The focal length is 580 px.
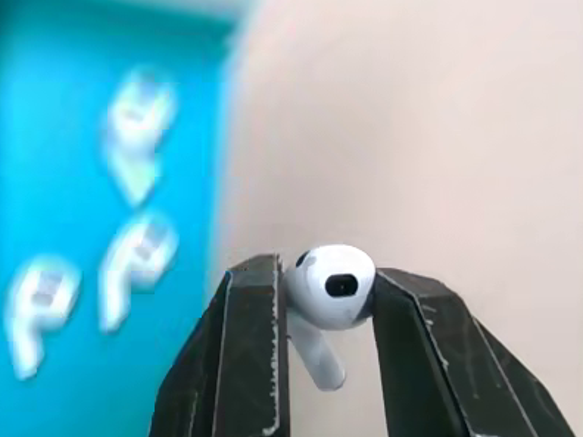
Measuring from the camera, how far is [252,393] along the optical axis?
0.062 m

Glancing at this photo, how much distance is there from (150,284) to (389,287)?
112 mm

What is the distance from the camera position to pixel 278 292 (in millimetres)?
80

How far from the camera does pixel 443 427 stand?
6.4 centimetres

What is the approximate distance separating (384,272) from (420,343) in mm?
25

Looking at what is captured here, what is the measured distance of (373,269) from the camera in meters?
0.099

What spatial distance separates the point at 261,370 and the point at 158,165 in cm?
12.9

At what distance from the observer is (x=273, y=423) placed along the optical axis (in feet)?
0.194

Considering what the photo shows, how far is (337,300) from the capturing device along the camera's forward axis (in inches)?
3.74

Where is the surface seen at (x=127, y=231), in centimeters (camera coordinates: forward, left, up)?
(18.2, 5.2, -0.4)

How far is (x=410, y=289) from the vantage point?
8.6 centimetres

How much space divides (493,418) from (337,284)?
39 millimetres

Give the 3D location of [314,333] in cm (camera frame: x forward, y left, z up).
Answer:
(11.1, -0.4, -2.2)

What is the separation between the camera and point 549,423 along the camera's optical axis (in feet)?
0.205

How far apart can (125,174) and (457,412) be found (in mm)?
141

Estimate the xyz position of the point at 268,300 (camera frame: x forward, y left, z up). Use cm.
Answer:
(7.7, 0.3, -1.1)

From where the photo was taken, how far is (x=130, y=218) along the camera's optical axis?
0.599 ft
